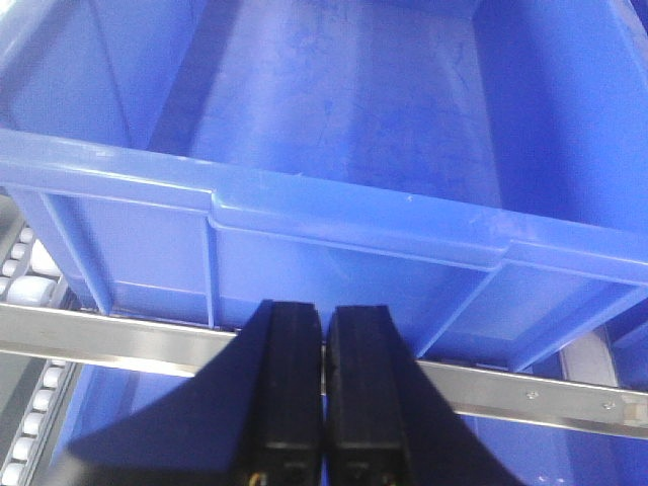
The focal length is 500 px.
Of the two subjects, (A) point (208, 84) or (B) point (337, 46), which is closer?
(A) point (208, 84)

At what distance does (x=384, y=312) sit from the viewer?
11.5cm

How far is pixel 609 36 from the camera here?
321 mm

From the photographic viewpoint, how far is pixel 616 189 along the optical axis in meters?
0.296

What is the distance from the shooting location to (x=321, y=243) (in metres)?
0.200

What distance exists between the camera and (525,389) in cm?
33.5

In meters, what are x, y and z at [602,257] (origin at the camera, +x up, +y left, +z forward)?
(-0.015, -0.117, 0.204)

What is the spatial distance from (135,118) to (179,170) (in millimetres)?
207

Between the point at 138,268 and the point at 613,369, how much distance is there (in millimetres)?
312

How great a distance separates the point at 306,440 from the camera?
0.079m

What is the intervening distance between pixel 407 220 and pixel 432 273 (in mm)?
49

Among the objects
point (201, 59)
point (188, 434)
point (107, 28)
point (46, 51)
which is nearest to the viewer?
point (188, 434)

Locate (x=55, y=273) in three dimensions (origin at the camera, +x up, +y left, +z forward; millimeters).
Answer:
(-38, 181, 355)

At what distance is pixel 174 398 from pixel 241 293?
204 millimetres

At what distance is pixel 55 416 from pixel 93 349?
45.0 cm

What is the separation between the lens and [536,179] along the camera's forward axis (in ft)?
1.293

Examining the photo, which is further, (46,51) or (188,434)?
(46,51)

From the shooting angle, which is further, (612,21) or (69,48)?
(612,21)

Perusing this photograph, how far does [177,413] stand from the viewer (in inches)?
2.89

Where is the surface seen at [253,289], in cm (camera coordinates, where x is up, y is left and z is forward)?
(-3.8, 3.2, 27.6)

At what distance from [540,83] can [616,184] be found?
0.147 meters

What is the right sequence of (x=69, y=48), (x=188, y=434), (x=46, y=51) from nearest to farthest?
(x=188, y=434) < (x=46, y=51) < (x=69, y=48)

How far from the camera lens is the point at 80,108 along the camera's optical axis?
287mm
